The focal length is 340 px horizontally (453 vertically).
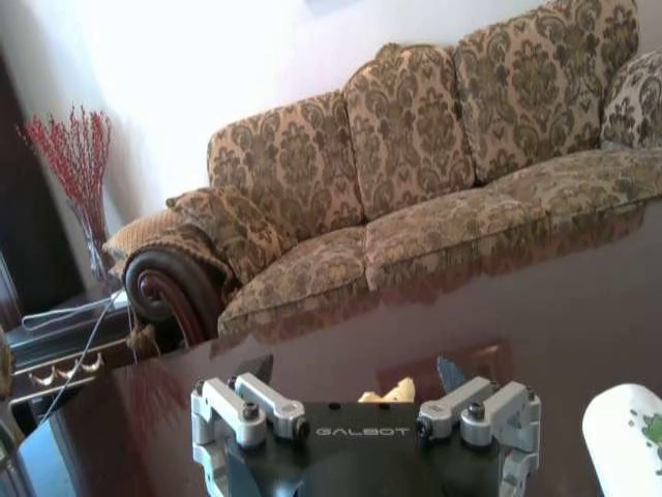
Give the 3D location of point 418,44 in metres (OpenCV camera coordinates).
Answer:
(0.424, -0.801, 1.707)

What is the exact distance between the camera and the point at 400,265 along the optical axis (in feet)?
3.400

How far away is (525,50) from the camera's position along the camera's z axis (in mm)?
1477

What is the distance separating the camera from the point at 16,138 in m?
1.939

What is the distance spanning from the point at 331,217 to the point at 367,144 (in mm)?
315

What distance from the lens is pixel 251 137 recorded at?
167.4 cm

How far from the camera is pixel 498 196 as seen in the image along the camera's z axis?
124.5cm

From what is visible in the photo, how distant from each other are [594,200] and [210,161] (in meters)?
1.588

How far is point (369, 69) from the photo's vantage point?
164.0cm

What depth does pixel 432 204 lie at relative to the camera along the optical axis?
4.603 ft

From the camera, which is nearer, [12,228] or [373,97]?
[373,97]

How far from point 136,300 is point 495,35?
67.45 inches

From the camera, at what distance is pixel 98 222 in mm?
1952

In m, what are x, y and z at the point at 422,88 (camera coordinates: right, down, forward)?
(0.410, -0.581, 1.573)

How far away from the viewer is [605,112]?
143.5 centimetres

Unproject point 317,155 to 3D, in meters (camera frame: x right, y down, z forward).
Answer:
(-0.088, -0.356, 1.630)

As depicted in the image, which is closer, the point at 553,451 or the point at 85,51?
the point at 553,451

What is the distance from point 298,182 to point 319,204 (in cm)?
13.0

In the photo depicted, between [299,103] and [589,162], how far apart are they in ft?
4.052

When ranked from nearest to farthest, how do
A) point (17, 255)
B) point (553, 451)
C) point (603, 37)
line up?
point (553, 451)
point (603, 37)
point (17, 255)

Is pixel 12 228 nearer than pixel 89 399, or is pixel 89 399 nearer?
pixel 89 399

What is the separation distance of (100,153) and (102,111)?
201mm

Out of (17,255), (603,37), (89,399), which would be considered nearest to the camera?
(89,399)
